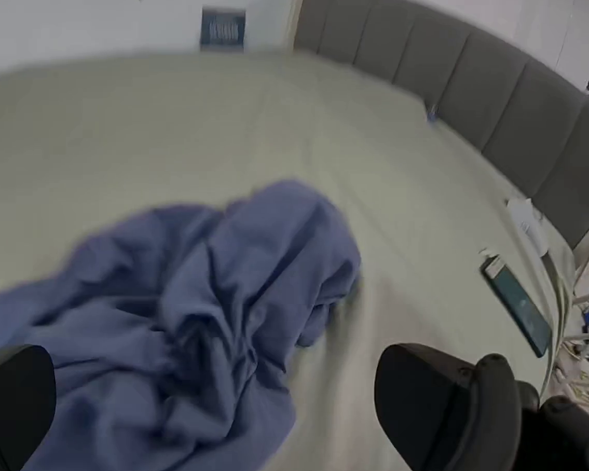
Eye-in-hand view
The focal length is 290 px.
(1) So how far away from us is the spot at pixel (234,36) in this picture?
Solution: 924 millimeters
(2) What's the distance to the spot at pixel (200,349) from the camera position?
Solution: 185 millimeters
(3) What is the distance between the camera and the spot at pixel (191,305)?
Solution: 185 millimeters
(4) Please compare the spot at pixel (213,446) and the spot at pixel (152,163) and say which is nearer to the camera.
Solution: the spot at pixel (213,446)
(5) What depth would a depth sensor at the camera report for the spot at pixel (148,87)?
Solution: 498 millimeters
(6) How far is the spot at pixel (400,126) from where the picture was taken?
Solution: 635 millimeters
